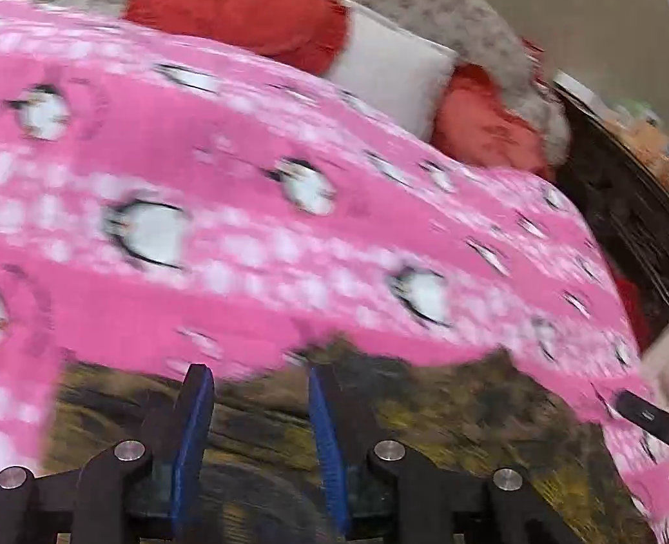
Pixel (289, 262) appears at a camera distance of 9.9 in.
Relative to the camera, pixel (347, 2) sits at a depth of 27.8 in.
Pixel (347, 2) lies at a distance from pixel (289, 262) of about 28.8 in.
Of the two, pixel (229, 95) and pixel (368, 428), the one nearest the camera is pixel (368, 428).
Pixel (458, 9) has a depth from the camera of 32.0 in.
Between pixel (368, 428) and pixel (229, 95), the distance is 10.3 in.
